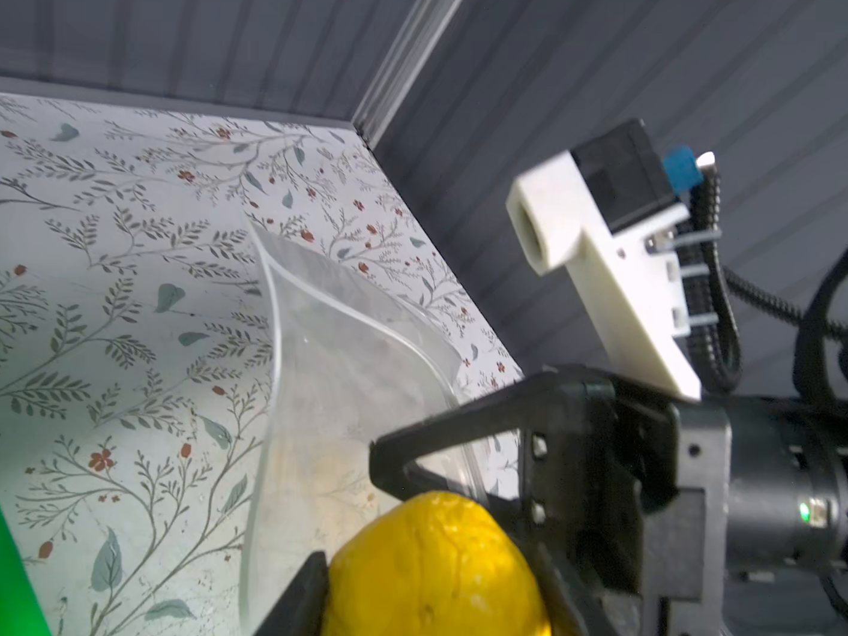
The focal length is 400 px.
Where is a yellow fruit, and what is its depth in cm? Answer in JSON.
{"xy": [437, 629], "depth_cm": 7.5}
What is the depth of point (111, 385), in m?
0.283
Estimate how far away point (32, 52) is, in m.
0.363
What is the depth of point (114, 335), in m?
0.300
